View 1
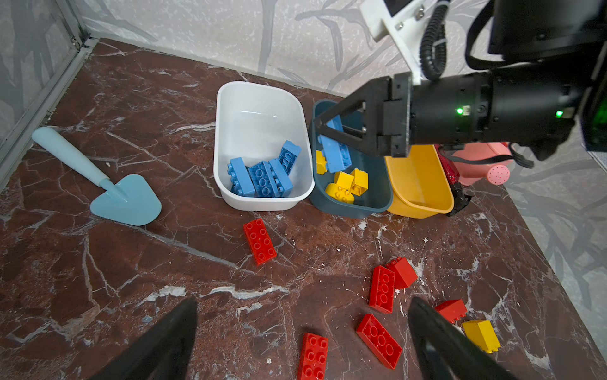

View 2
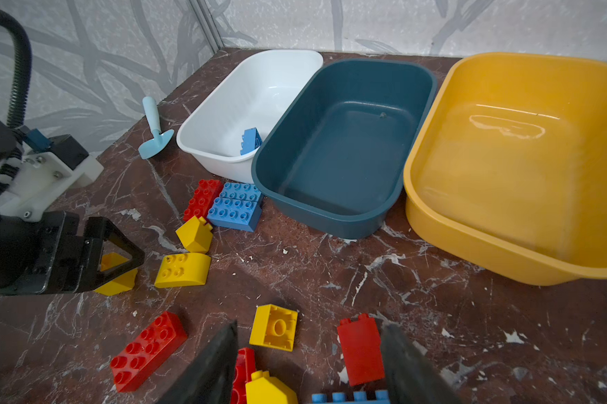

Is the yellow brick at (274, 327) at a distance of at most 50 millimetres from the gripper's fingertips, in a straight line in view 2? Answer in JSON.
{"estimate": false}
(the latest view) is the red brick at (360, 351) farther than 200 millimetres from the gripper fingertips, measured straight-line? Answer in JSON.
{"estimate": false}
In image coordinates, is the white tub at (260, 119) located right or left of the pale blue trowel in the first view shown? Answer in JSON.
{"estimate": "right"}
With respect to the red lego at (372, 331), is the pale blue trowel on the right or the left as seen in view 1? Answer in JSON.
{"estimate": "left"}
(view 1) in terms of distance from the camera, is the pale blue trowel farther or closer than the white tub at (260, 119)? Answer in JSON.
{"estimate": "closer"}
